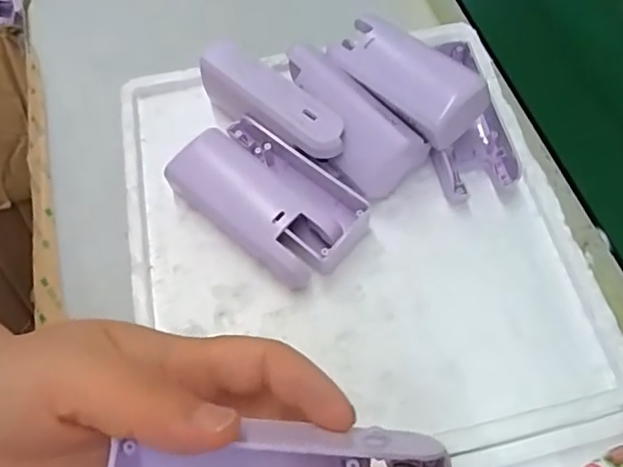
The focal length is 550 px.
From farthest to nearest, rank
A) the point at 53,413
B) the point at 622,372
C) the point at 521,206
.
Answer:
the point at 521,206
the point at 622,372
the point at 53,413

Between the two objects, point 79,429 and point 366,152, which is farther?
point 366,152

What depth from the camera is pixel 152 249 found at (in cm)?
33.0

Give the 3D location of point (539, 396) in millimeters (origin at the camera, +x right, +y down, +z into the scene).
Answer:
(117, 83, 284)

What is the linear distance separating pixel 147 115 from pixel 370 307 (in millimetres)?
200

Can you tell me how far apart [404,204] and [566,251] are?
9.8cm

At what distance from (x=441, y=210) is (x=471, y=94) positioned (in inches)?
2.87

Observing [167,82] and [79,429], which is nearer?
[79,429]

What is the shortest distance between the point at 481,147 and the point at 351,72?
9.6cm

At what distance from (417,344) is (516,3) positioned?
0.448m

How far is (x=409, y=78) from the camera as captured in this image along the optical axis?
32.7 cm

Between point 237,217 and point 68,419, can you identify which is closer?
point 68,419

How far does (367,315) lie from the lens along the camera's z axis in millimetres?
310

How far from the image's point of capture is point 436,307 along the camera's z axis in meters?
0.311

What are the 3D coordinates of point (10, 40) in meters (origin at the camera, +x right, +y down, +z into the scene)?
(-0.244, -0.157, 0.451)

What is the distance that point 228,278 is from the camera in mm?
321

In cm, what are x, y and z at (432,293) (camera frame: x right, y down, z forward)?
(6.9, 3.4, 31.5)

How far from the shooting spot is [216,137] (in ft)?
1.091

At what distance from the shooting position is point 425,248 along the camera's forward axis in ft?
1.075

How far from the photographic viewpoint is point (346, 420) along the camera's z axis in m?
0.192

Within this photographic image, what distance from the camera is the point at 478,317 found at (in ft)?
1.007

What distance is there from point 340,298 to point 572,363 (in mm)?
127

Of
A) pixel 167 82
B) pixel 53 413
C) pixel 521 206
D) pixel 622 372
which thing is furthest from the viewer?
pixel 167 82
